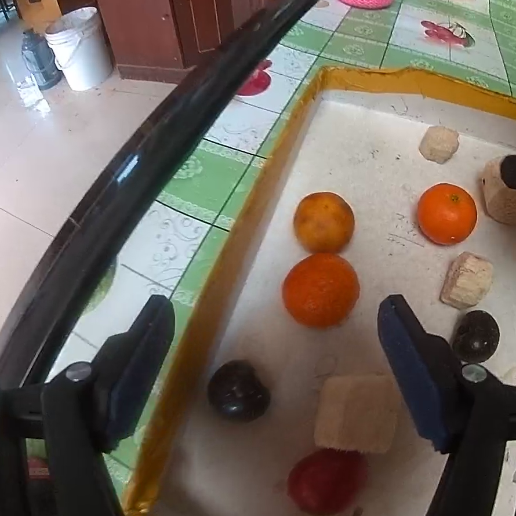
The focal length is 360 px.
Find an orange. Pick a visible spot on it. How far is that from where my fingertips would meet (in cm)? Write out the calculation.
Where the fingertips would meet: at (273, 299), depth ≈ 13.1 cm
Orange: at (320, 287), depth ≈ 15.1 cm
Ahead = object depth - fingertip depth = 15.1 - 13.1 = 2.0 cm
Right of the fingertips ≈ 2.0 cm
Down from the fingertips ≈ 0.0 cm
Distance = √(ahead² + right² + down²) = √(2.0² + 2.0² + 0.0²) = 2.8 cm
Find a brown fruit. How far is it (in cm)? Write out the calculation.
Pixel: (323, 221)
Opposite edges: (293, 222), (354, 222)
Size in the image = 354 - 293 = 61 px
Actual size ≈ 3.1 cm
Depth = focal length · actual size / size in the image = 360 · 3.1 / 61 = 18.3 cm
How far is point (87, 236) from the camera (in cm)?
19.3
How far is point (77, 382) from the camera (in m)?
0.065
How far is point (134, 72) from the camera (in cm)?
156.4
